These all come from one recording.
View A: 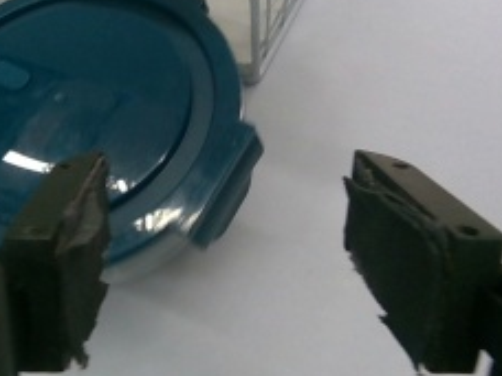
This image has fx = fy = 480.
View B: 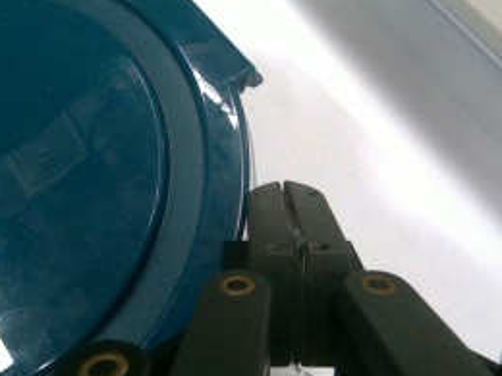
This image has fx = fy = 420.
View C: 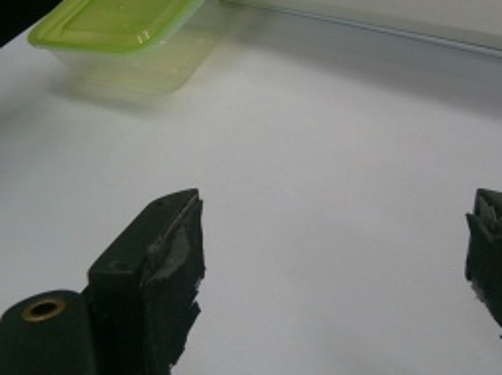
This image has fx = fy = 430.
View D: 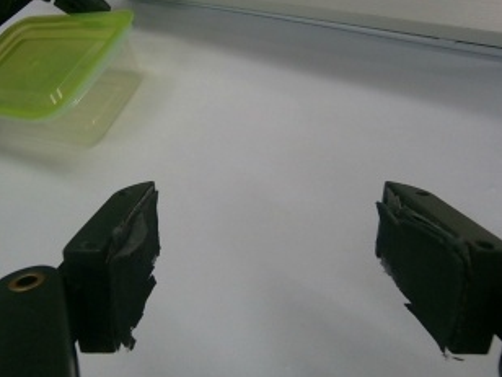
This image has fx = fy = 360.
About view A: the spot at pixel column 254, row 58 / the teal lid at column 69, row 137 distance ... 116 millimetres
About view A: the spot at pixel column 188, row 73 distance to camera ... 194 millimetres
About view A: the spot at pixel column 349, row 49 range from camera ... 281 millimetres
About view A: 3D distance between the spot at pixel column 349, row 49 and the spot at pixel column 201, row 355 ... 185 millimetres
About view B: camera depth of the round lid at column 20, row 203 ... 86 millimetres
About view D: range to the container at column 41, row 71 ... 255 millimetres
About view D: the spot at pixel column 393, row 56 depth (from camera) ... 232 millimetres
